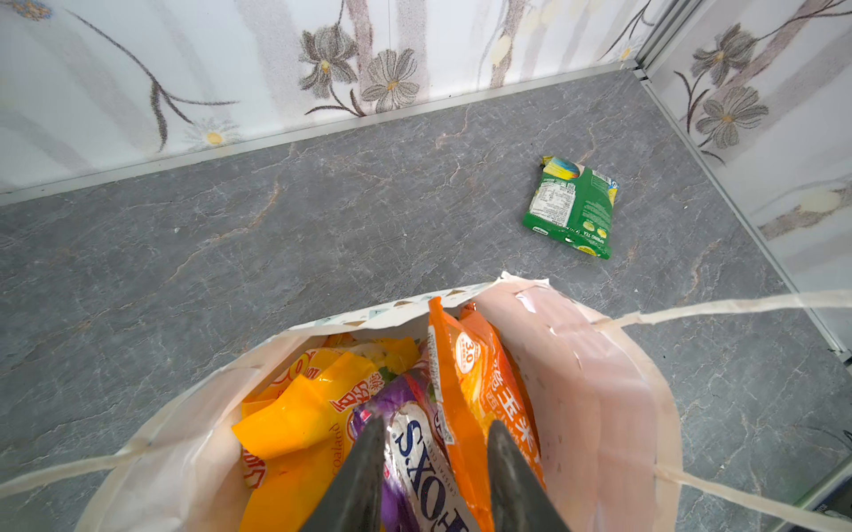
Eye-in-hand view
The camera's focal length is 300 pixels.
Input: If the photo is rotated 90 degrees clockwise, which ends up farther right: the purple packet located at (424, 505) or the green packet located at (569, 213)?
Output: The green packet.
Input: Does `assert z(the purple packet located at (424, 505)) <= z(the green packet located at (569, 213))` pass, with z the distance along the camera's optical axis?
Output: Yes.
Input: If a crop box centered on the purple packet located at (424, 505) were slid until it was centered on the green packet located at (569, 213), would it slide left or right?
Output: Right.
Input: Suppose the green packet located at (569, 213) is to be moved into the purple packet located at (424, 505)'s column of the photo. Is the needed shift toward the right?
Output: No.
